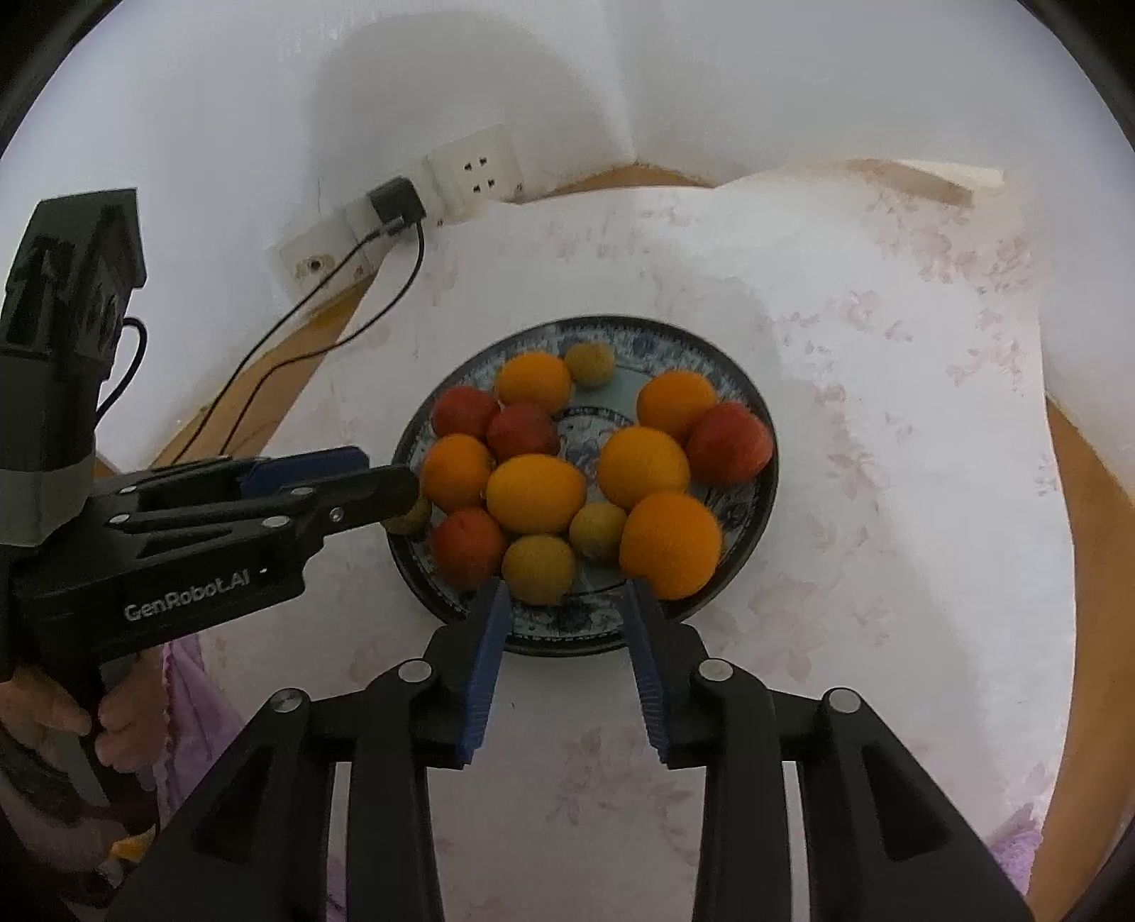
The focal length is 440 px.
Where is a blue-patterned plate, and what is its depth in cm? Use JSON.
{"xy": [581, 625], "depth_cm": 15.1}
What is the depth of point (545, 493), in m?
0.160
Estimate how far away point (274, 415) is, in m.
0.300
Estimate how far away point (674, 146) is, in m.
0.359
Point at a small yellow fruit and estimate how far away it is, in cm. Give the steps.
Pixel: (538, 568)
Edge pixels: (501, 570), (575, 570)
Span in the image = 575 − 501 = 74 px
Physical span ≈ 2.7 cm
Depth = focal length × physical span ÷ span in the image = 440 × 2.7 ÷ 74 = 16.1 cm
